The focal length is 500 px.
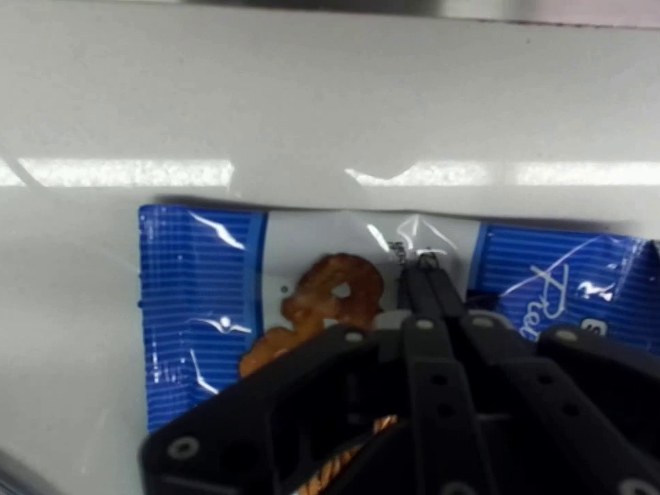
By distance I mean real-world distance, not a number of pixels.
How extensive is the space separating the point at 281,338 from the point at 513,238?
0.280 feet

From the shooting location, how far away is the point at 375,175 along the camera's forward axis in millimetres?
169

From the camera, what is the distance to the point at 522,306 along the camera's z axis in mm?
174

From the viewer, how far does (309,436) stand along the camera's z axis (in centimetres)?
11.0

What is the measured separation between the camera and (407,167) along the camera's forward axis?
0.17m

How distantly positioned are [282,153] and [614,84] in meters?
0.12

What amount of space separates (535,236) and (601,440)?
0.10 m

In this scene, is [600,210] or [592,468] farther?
[600,210]

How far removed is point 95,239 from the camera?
162 mm

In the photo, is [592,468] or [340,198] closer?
[592,468]

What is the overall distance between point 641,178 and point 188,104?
0.525 feet

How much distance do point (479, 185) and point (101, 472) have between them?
0.17 meters

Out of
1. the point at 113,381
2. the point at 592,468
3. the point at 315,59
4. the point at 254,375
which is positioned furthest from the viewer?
the point at 113,381

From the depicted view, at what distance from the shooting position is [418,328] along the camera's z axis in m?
0.12

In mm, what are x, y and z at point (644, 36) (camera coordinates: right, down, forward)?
(105, -71, 169)

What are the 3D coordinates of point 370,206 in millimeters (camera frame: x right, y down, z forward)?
(14, -14, 172)

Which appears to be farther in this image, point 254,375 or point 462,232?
point 462,232

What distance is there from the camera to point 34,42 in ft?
0.47

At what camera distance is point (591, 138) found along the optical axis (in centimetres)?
17.6

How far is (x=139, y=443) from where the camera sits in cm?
18.5

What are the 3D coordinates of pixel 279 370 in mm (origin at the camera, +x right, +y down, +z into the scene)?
(-11, 26, 107)

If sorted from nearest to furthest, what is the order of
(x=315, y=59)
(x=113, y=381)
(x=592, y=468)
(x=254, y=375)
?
(x=592, y=468)
(x=254, y=375)
(x=315, y=59)
(x=113, y=381)

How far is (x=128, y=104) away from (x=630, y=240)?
169 millimetres
